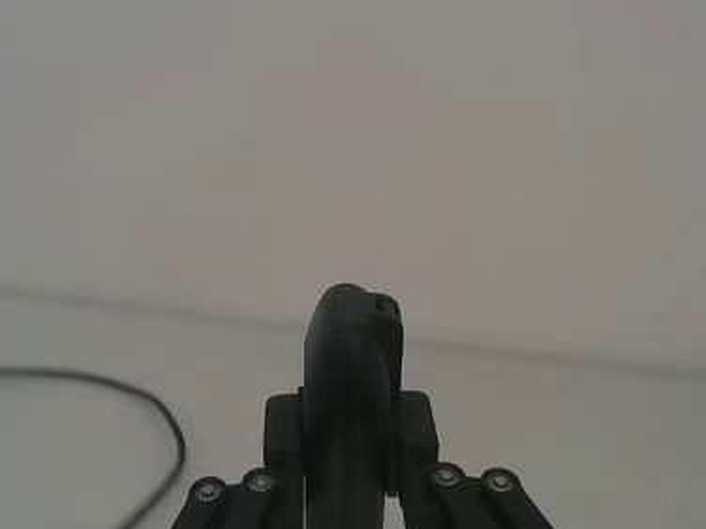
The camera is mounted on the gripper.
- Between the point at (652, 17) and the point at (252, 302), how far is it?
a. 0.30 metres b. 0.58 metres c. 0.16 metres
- a
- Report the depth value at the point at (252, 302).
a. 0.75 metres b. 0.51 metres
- b
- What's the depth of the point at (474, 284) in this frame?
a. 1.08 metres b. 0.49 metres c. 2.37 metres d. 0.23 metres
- b
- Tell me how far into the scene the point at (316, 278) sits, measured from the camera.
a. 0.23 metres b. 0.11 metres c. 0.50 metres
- c
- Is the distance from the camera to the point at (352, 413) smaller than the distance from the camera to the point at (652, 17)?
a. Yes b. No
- a
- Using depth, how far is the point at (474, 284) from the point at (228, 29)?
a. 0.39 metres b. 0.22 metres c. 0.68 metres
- b
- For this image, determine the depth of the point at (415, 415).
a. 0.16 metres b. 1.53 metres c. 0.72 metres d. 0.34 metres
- a
